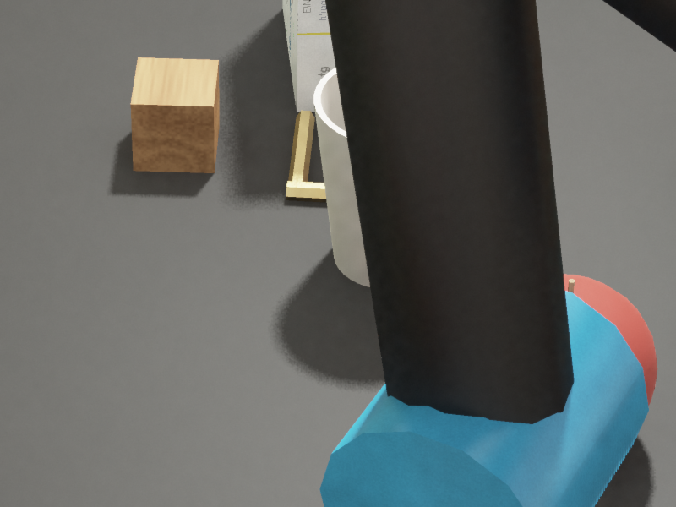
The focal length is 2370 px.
Query: Depth of the hex key at pixel (302, 162) from the viewer in inches? Use a full sentence.
Result: The camera is separated from the hex key at pixel (302, 162) by 44.9 inches.
Query: Work out whether the spot at pixel (284, 87) or the spot at pixel (48, 457) is the more distant one. Use a full sentence.
Result: Out of the spot at pixel (284, 87) and the spot at pixel (48, 457), the one further from the camera is the spot at pixel (284, 87).
Query: please estimate depth for the spot at pixel (508, 220)
(in inches) Use a full sentence.
Result: The camera is separated from the spot at pixel (508, 220) by 28.6 inches.
